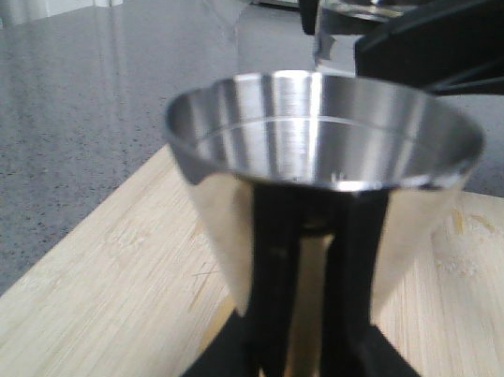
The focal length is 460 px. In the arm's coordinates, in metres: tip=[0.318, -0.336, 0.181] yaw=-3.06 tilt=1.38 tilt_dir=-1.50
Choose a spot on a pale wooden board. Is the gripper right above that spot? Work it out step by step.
Pale wooden board: pixel (492, 314)
Spot straight below the gripper: (298, 331)
Gap right in the image ≈ 0.090 m
Gap up in the image ≈ 0.066 m
Image right, in the arm's axes = (cos(yaw), sin(yaw)) = (cos(-3.06), sin(-3.06)) = (-0.997, -0.082)
Image up, in the arm's axes = (-sin(yaw), cos(yaw)) = (0.082, -0.997)
Move = gap right × image right + gap up × image up = 0.090 × (-0.997, -0.082) + 0.066 × (0.082, -0.997) = (-0.084, -0.073) m
Target = tip + move = (0.318, -0.336) + (-0.084, -0.073) = (0.234, -0.409) m
Length of the move = √((-0.084)² + (-0.073)²) = 0.111 m
Lined up (within 0.02 m)? 0.111 ≥ 0.02, so no
